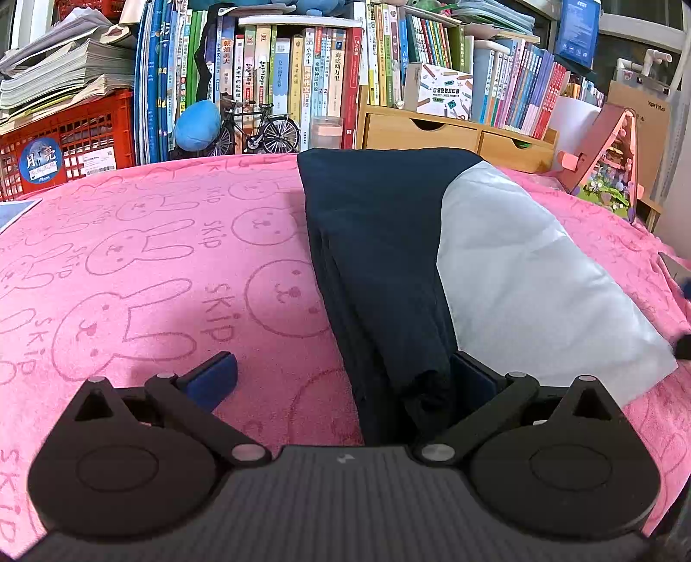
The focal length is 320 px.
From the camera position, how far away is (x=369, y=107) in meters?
0.476

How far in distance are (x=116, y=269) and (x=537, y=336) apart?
280 millimetres

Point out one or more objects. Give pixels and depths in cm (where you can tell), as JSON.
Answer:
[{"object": "pink rabbit-print towel", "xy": [143, 268], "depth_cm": 20.5}, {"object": "model bicycle", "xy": [255, 129], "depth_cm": 46.1}, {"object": "pink toy house", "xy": [609, 172], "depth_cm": 45.8}, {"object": "blue plush", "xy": [197, 129], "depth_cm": 37.8}, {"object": "red crate", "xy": [64, 143]}]

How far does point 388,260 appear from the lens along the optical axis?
0.479ft

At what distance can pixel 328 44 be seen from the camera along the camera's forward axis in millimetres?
420

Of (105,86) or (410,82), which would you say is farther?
(410,82)

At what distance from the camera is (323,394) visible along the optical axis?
0.144 m

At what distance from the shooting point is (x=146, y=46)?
0.979ft

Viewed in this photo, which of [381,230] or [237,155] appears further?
[237,155]

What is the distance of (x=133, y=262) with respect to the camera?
21.0cm

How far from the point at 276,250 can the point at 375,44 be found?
1.527 feet

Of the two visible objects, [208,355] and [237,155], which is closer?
[208,355]

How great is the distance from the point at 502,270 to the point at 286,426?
5.51 inches

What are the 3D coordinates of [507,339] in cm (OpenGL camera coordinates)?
(7.9, -2.9, -14.0)

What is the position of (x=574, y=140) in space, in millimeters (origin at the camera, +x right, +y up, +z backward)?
(518, 312, -539)

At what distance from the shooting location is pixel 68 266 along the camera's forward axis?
19.5cm

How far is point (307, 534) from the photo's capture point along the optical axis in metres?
0.039

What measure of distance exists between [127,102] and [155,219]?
9.13 inches
